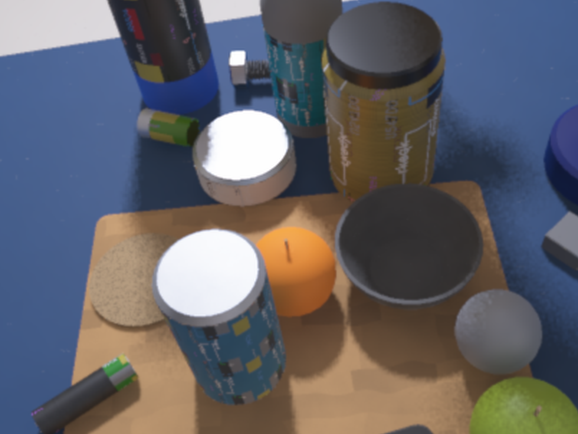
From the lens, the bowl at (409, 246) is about 52.7 centimetres away.
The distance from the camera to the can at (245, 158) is 55.8 centimetres.
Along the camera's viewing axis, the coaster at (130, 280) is 53.3 centimetres out.
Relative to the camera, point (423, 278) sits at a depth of 50.8 centimetres.
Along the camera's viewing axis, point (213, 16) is 221.7 centimetres out.
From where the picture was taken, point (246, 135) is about 57.4 centimetres away.
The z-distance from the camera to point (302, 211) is 56.3 centimetres.
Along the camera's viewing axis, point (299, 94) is 57.5 centimetres out.
